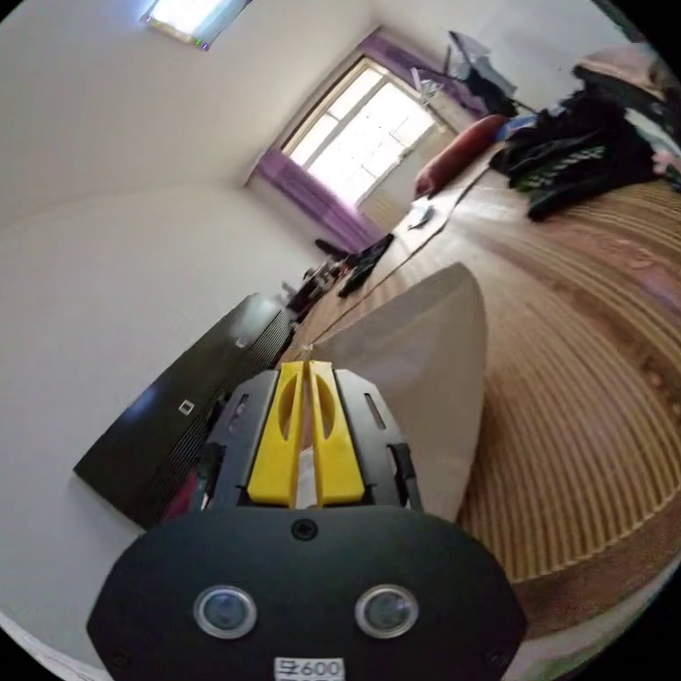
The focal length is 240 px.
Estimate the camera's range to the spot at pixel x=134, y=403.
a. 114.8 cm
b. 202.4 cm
a
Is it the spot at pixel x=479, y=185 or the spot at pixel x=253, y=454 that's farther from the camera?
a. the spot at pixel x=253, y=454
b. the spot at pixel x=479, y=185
b
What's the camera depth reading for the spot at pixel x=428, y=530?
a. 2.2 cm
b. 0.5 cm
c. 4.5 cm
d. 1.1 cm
c
